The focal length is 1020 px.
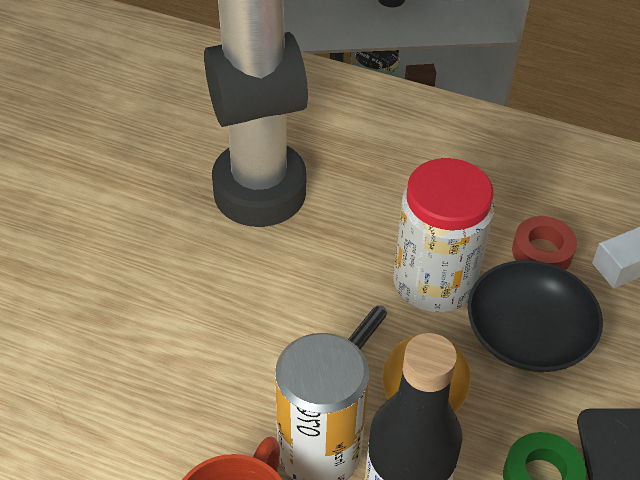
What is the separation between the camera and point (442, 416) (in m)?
0.63

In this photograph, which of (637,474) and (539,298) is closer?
(637,474)

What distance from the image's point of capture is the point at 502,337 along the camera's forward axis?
87.8 centimetres

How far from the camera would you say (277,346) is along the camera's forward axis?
2.865ft

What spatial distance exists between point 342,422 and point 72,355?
10.67 inches

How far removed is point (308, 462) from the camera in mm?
756

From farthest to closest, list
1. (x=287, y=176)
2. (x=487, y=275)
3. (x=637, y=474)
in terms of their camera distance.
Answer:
(x=287, y=176) > (x=487, y=275) > (x=637, y=474)

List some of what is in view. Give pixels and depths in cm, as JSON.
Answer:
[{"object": "bowl", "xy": [535, 316], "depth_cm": 89.3}]

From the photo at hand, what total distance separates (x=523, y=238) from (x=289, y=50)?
274 millimetres

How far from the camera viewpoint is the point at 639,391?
0.85m

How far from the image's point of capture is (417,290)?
877 millimetres

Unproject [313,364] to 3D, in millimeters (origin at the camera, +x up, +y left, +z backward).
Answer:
(-87, 5, -718)

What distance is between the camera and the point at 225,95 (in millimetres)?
835

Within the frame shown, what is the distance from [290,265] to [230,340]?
9.6cm

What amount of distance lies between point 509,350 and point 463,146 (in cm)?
24.8

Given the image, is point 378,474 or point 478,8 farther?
point 478,8

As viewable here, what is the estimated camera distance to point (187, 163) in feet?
3.31

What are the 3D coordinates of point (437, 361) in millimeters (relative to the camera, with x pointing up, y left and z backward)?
(-70, -68, -592)
